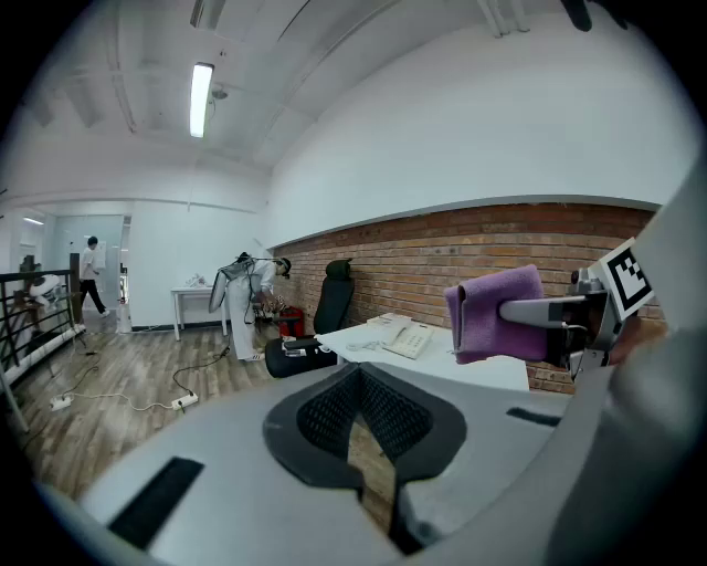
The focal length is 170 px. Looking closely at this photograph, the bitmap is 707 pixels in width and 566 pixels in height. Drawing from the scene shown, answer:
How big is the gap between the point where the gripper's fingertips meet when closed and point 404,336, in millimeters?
623

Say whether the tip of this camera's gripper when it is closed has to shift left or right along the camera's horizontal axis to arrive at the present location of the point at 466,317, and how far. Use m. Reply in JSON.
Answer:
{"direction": "right", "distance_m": 0.133}

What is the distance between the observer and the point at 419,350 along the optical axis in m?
0.579

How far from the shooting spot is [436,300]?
3.058 feet

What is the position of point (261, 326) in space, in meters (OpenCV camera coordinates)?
(-1.700, 0.818, 2.742)

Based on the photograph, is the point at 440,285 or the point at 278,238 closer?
the point at 440,285

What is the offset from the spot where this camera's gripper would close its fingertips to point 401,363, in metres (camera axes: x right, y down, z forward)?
(0.154, 0.232, 0.429)

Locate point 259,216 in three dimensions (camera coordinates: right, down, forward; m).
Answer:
(-1.856, -1.267, 2.851)

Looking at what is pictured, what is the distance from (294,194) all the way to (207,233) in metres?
1.767

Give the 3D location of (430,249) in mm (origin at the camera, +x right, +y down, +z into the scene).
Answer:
(457, -197, 958)

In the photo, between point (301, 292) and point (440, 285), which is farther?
point (301, 292)

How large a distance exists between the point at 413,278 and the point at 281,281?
2.335 m

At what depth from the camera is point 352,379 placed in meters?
0.096

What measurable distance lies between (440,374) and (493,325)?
38.8 cm

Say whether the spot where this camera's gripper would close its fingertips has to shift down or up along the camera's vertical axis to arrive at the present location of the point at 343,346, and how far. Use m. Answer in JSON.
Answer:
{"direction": "down", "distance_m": 0.217}

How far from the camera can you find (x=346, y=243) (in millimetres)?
1506

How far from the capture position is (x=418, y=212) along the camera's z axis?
926 mm

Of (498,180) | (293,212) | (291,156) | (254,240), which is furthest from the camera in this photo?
(254,240)

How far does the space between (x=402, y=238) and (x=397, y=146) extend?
63.8cm

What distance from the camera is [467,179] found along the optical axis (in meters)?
0.654

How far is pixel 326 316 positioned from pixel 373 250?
64.7cm

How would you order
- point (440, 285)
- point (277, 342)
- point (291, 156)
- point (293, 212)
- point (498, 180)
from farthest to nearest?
point (291, 156), point (293, 212), point (277, 342), point (440, 285), point (498, 180)

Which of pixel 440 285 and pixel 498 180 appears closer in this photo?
pixel 498 180

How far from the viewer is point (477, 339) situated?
180mm

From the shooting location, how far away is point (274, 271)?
1.677 meters

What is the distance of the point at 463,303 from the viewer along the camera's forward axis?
0.609 ft

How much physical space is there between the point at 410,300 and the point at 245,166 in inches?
145.33
